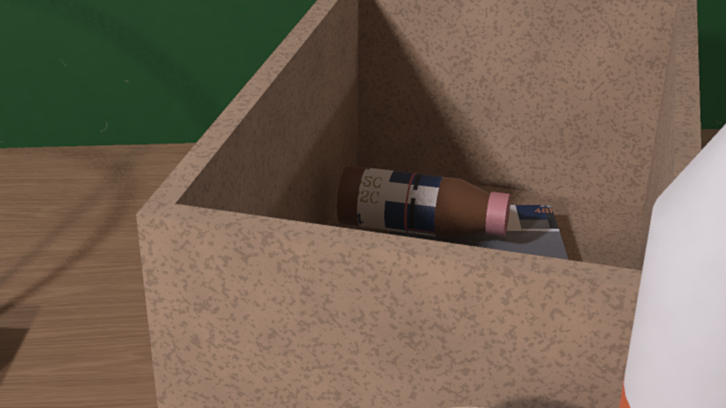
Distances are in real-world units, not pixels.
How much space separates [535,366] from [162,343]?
188 millimetres

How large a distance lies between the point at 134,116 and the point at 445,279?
64.6cm

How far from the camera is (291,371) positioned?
537 mm

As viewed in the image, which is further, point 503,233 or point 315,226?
point 503,233

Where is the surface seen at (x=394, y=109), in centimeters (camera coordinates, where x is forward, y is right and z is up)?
(86.5, 2.5, 7.5)

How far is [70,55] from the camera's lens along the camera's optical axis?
1.029 meters

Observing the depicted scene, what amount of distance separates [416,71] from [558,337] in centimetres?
39.5

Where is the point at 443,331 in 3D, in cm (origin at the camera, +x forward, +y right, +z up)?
(50.2, 3.7, -5.9)

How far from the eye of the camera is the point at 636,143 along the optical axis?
0.827m

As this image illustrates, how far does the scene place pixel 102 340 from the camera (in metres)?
0.705

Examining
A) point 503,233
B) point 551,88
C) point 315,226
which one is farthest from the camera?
point 551,88

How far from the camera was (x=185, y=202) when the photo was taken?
1.753 ft

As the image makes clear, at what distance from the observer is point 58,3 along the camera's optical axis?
100.3 cm

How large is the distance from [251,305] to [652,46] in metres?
0.408

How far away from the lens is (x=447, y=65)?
2.738ft

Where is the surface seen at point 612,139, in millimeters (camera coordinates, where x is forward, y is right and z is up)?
(831, 191, 50)

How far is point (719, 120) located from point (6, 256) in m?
0.720

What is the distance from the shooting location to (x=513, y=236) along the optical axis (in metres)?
0.785

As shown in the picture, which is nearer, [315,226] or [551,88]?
[315,226]

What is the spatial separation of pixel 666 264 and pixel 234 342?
0.237m

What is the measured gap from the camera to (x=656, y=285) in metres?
0.388

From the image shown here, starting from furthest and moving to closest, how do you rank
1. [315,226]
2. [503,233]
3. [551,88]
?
[551,88] > [503,233] > [315,226]
